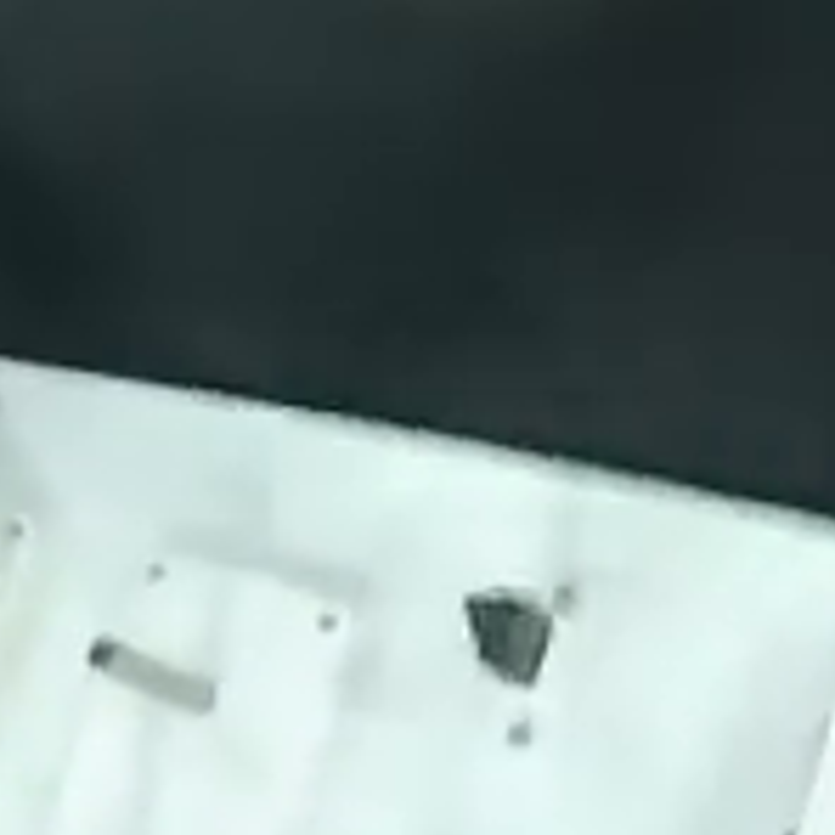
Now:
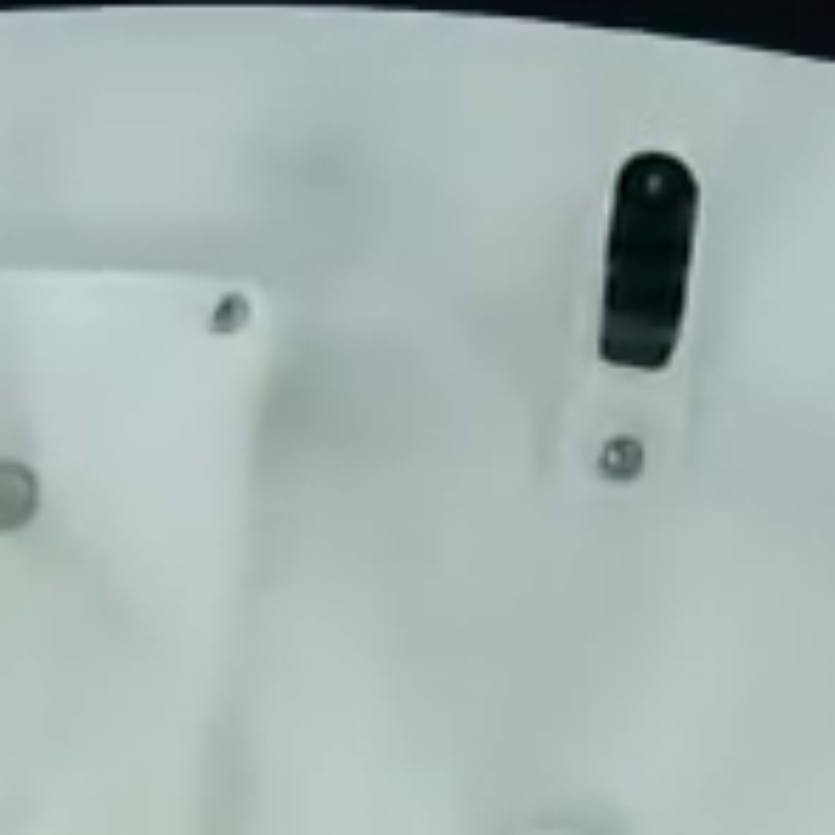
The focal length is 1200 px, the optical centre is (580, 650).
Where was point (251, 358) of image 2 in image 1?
[337, 648]
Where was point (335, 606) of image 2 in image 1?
[363, 789]
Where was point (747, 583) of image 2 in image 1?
[583, 813]
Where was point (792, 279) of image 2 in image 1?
[647, 636]
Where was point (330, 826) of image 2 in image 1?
out of view
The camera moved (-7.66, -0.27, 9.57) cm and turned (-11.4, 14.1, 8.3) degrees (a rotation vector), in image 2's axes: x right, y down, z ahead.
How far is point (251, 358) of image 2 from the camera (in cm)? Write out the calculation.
In image 1: (337, 648)
Lens distortion: too large to triangulate
Estimated depth ≈ 13.8 cm
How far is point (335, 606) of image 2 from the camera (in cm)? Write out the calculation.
In image 1: (363, 789)
Lens distortion: small
With the camera's turn undone = (363, 789) rotated by (11.4, -14.1, -8.3) degrees = (46, 605)
Parallax in x = 46 - 335 = -289 px
Pixels from centre = 46 - 580 = -534 px
Depth = (focal length × move right - pixels from centre × move ahead) / parallax = (1200 × (-7.66) - (-534) × 9.57) / (-289) = (-9192 - (-5110.38)) / (-289) = -4081.62 / (-289) = 14.1 cm
